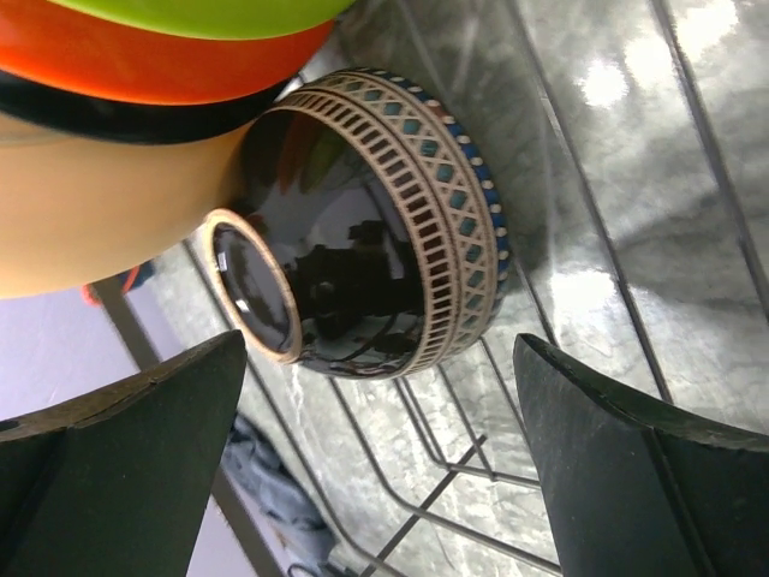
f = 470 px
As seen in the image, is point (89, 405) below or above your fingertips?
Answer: below
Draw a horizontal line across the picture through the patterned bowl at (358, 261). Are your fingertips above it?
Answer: no
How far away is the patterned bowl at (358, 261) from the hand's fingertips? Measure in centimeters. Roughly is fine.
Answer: 3 cm
